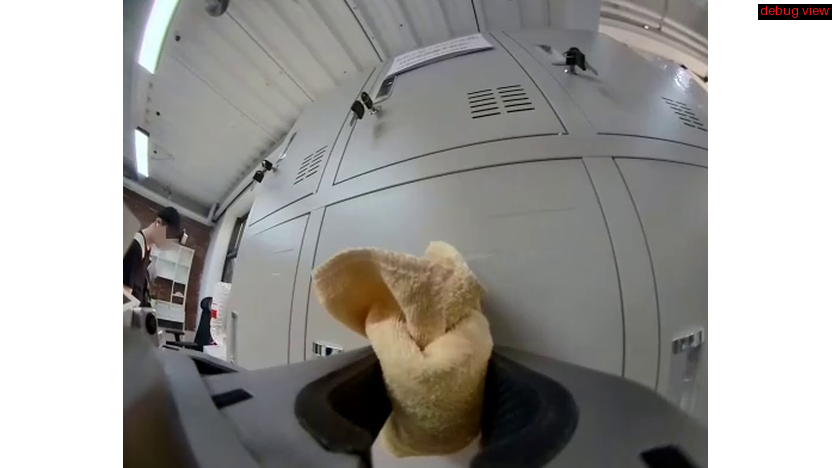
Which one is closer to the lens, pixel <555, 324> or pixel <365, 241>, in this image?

Pixel <555, 324>.

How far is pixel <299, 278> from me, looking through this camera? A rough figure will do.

183 millimetres.

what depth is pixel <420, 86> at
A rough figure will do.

241 millimetres.

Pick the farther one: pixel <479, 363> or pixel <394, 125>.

Pixel <394, 125>.

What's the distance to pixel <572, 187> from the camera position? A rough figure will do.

101 millimetres.

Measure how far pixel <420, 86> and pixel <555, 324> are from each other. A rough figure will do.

332 millimetres.

